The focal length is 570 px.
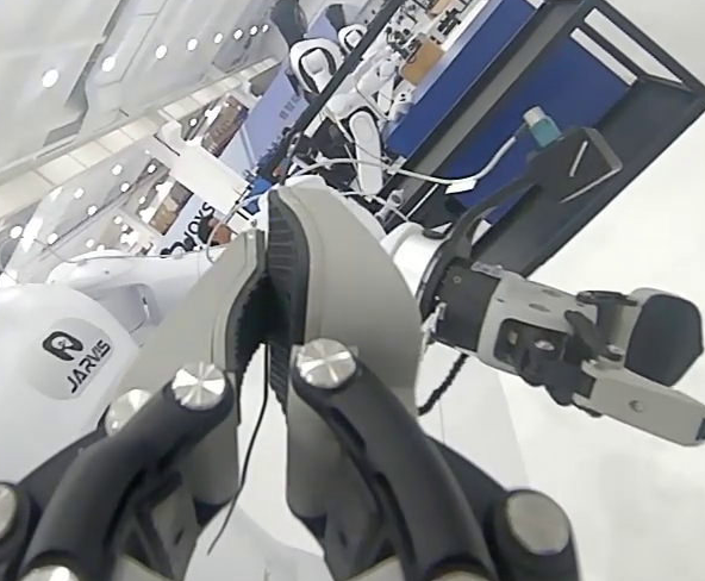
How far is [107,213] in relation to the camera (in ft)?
21.393

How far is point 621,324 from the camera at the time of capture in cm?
35.8

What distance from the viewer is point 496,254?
5.832 feet

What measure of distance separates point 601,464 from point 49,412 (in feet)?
1.664

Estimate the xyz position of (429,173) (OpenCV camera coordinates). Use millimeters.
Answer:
(217, -303, 1487)

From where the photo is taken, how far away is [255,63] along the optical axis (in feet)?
23.002

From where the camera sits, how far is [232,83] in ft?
21.700

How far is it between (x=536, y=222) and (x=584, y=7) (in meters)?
0.607

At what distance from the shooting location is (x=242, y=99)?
659.4 centimetres

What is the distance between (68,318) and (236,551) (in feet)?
0.918

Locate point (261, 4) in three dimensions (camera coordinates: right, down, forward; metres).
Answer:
(-1.000, -3.610, 6.763)

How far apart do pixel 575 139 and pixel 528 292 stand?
0.090 meters

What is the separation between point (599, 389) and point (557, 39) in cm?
119.2

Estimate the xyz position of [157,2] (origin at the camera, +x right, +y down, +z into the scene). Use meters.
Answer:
(-2.134, -3.360, 6.068)

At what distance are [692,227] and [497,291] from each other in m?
0.464

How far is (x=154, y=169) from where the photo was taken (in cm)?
656.1

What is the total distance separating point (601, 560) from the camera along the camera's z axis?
0.540m

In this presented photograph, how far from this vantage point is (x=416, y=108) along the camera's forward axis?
191.2 centimetres
